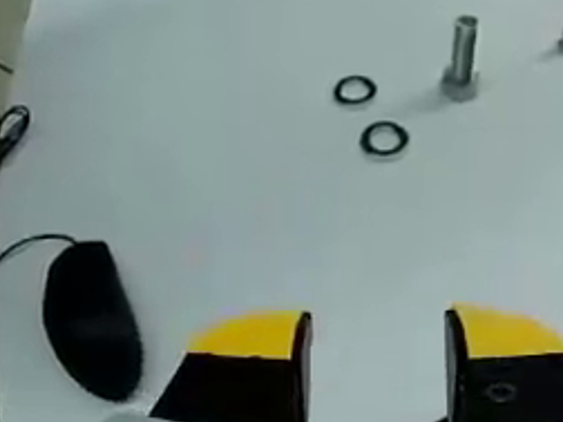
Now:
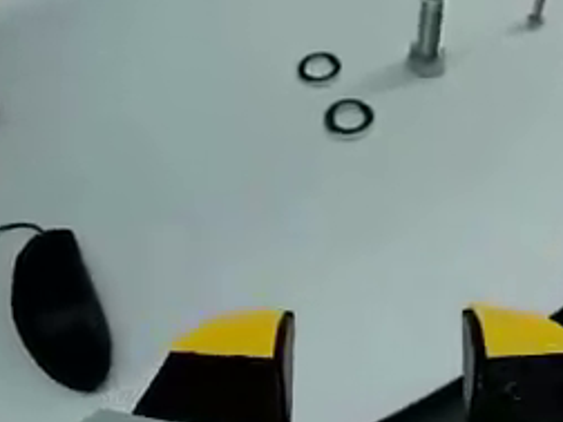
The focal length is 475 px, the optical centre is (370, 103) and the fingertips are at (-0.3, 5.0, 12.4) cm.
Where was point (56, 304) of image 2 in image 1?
[88, 313]
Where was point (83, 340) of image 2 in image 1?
[114, 349]
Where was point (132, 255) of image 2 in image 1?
[165, 268]
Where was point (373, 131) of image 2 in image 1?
[408, 154]
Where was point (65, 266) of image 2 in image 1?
[99, 277]
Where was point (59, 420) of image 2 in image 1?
out of view
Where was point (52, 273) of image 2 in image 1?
[84, 283]
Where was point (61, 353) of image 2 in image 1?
[90, 362]
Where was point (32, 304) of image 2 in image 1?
[63, 313]
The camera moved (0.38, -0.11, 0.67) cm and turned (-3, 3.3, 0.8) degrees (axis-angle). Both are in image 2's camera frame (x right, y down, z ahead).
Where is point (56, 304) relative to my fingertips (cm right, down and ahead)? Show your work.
Match in image 1: (88, 313)
Lens distortion: too large to triangulate
Depth by eye: about 22.4 cm
Right of the camera: about -19.2 cm
Down from the camera: about 12.3 cm
Offset = (right, down, depth) - fingertips = (-19.2, 12.3, 22.4) - (-0.3, 5.0, 12.4) = (-18.9, 7.3, 10.0) cm
Would closing now pinch that exact spot? no
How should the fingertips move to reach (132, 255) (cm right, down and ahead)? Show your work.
Match in image 1: (165, 268)
Lens distortion: too large to triangulate
Depth by eye: about 27.1 cm
Right of the camera: about -15.5 cm
Down from the camera: about 9.9 cm
Offset = (right, down, depth) - fingertips = (-15.5, 9.9, 27.1) - (-0.3, 5.0, 12.4) = (-15.2, 4.9, 14.7) cm
Would closing now pinch that exact spot? no
